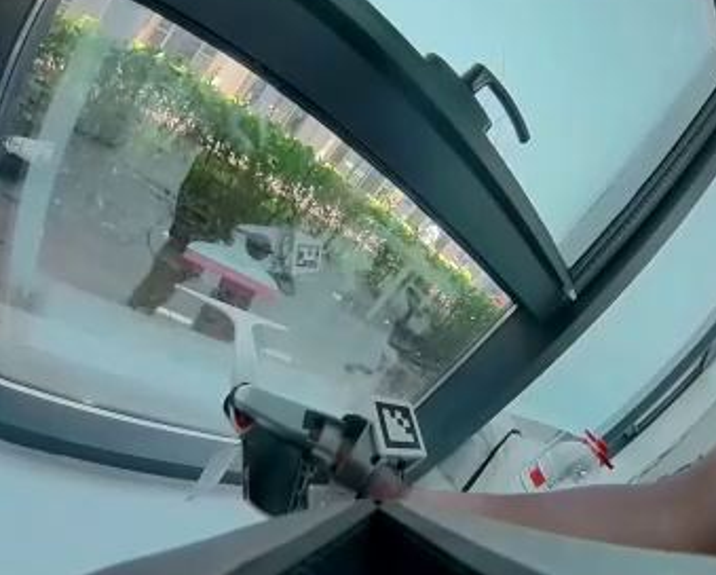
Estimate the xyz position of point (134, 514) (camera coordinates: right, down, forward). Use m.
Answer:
(-0.389, 0.369, 0.395)

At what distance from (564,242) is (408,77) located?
18.77 inches

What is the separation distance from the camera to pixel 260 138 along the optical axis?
384 mm

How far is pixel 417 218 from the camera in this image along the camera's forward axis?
1.658ft

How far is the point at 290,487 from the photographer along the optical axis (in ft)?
0.864

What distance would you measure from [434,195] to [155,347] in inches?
19.22

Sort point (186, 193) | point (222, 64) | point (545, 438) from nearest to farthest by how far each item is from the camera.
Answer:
point (222, 64) < point (186, 193) < point (545, 438)

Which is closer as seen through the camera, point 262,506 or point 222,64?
point 262,506

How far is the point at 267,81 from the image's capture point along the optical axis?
33.7cm

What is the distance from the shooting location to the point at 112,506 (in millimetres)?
383

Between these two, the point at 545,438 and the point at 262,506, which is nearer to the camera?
the point at 262,506

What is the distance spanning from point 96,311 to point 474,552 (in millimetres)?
562

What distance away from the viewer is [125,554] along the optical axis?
1.096 ft

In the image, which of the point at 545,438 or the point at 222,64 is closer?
the point at 222,64

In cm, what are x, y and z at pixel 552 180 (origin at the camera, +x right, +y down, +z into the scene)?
(33.0, -19.3, 49.5)

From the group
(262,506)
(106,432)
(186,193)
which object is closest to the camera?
(262,506)

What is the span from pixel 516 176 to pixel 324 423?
17.88 inches

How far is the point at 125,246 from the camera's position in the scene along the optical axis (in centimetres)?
39.2

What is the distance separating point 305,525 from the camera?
0.257ft

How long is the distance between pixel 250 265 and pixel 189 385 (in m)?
0.271

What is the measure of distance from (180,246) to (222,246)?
0.059m

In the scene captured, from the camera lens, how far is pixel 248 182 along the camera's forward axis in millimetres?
409

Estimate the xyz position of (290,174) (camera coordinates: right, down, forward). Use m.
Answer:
(-0.090, -0.152, 0.420)
